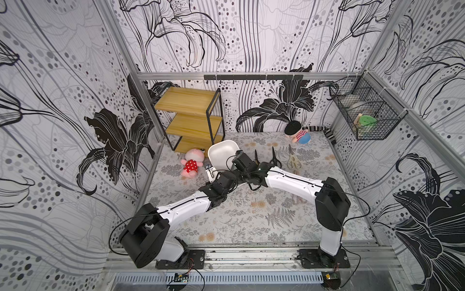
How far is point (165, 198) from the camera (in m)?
0.947
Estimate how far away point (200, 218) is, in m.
0.870
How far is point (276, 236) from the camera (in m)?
0.813
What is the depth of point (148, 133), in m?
1.105
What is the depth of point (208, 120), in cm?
85.6
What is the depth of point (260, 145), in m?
1.170
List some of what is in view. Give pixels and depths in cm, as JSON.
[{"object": "beige handled scissors", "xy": [292, 162], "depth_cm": 106.7}, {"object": "wooden three tier shelf", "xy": [188, 119], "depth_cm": 106.8}]
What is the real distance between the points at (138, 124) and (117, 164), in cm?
27.2
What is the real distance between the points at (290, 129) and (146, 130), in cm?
90.5
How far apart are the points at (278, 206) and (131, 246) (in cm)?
66.5
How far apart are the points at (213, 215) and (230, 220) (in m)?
0.085
